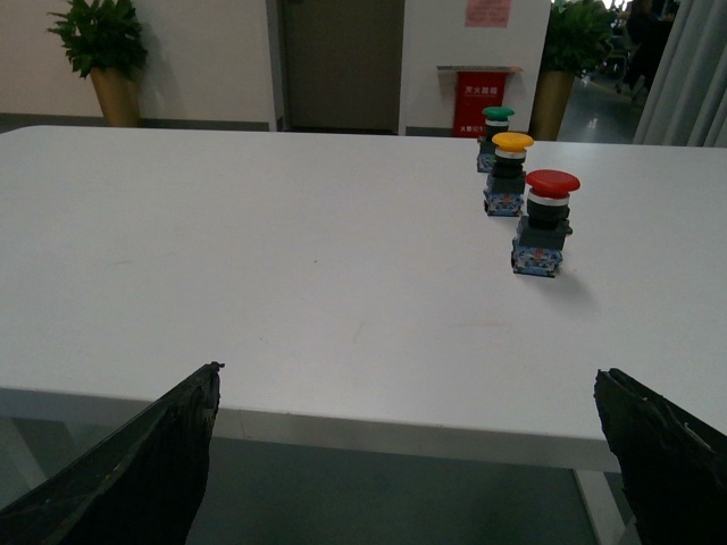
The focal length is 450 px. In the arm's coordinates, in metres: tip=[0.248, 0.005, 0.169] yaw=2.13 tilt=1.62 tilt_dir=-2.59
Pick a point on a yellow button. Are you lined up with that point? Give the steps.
Yellow button: pixel (509, 173)
Where the gripper would land if it went straight down: below the picture
Error right in the picture ≈ 0.131 m
Error up in the picture ≈ 0.354 m
Picture right, in the arm's axes = (cos(yaw), sin(yaw)) = (cos(2.13), sin(2.13)) = (-0.531, 0.848)
Picture up, in the arm's axes = (-sin(yaw), cos(yaw)) = (-0.848, -0.531)
Move = error right * picture right + error up * picture up = 0.131 * (-0.531, 0.848) + 0.354 * (-0.848, -0.531) = (-0.370, -0.077) m
New position = tip + move = (0.248, 0.005) + (-0.370, -0.077) = (-0.122, -0.072) m
Length of the move = sqrt((-0.370)^2 + (-0.077)^2) = 0.378 m
Lined up (within 0.02 m)? 0.378 >= 0.02, so no
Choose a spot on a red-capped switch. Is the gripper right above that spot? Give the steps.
Red-capped switch: pixel (544, 224)
Where the gripper would land if it went straight down: below the picture
Error right in the picture ≈ 0.123 m
Error up in the picture ≈ 0.233 m
Picture right, in the arm's axes = (cos(yaw), sin(yaw)) = (cos(2.13), sin(2.13)) = (-0.531, 0.848)
Picture up, in the arm's axes = (-sin(yaw), cos(yaw)) = (-0.848, -0.531)
Move = error right * picture right + error up * picture up = 0.123 * (-0.531, 0.848) + 0.233 * (-0.848, -0.531) = (-0.263, -0.019) m
New position = tip + move = (0.248, 0.005) + (-0.263, -0.019) = (-0.015, -0.014) m
Length of the move = sqrt((-0.263)^2 + (-0.019)^2) = 0.264 m
Lined up (within 0.02 m)? 0.264 >= 0.02, so no
